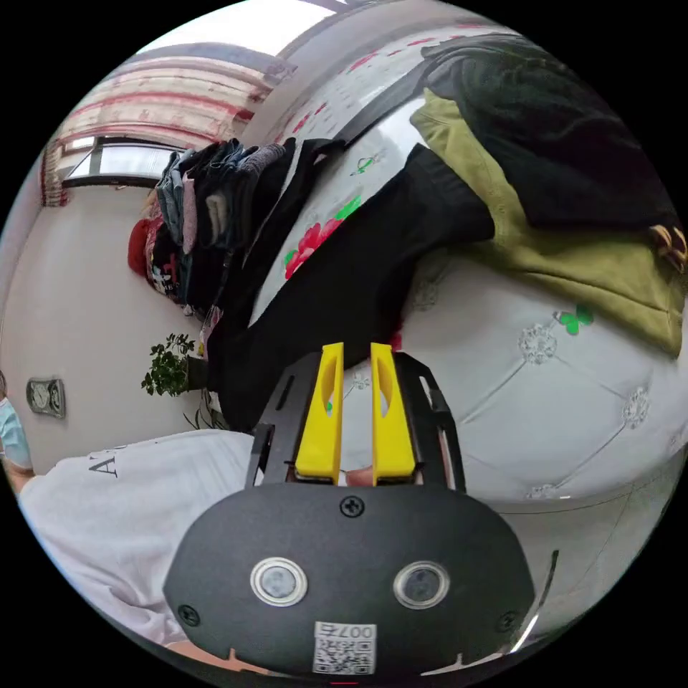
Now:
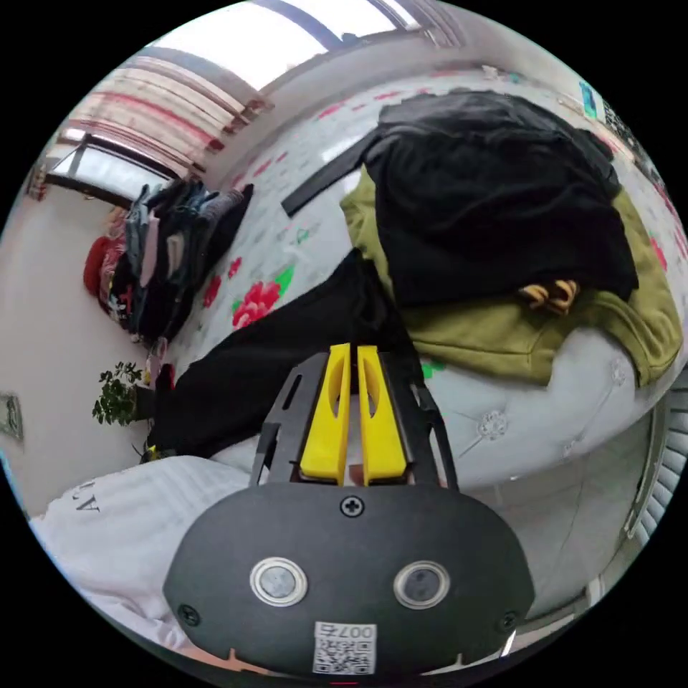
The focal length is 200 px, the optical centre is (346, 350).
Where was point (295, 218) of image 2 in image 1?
[351, 151]
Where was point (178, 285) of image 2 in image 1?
[225, 249]
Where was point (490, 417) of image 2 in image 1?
[635, 396]
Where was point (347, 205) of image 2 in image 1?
[422, 119]
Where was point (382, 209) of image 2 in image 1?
[473, 117]
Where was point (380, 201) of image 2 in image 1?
[467, 109]
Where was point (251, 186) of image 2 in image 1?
[292, 140]
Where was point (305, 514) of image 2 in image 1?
on the gripper
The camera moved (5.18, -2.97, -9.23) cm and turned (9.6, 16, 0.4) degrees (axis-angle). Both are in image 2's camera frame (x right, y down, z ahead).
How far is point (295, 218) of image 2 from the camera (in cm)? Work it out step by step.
Same point in image 1: (351, 151)
Lens distortion: too large to triangulate
Depth ≈ 47.4 cm
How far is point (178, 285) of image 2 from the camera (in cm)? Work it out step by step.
Same point in image 1: (225, 249)
Lens distortion: too large to triangulate
Depth ≈ 71.9 cm
